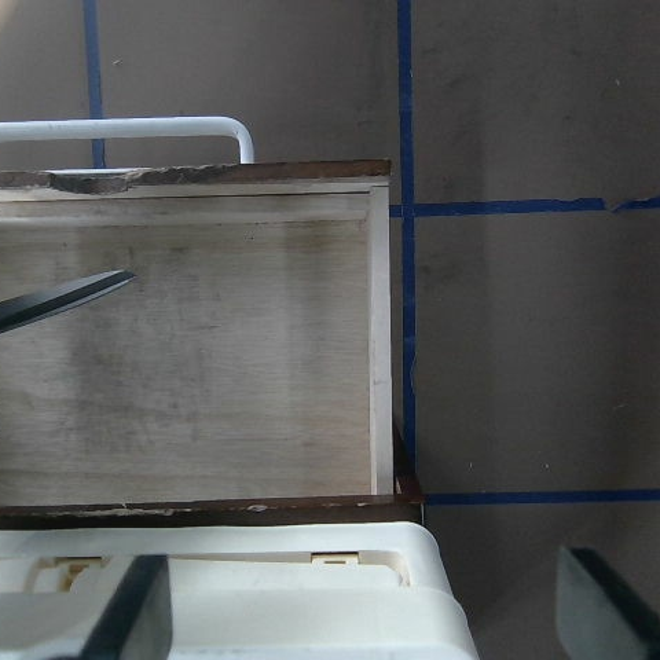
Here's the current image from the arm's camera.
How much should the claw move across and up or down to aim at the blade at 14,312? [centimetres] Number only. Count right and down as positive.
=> (-14.1, -5.4)
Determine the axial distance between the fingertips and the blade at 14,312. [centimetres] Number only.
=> 11.9
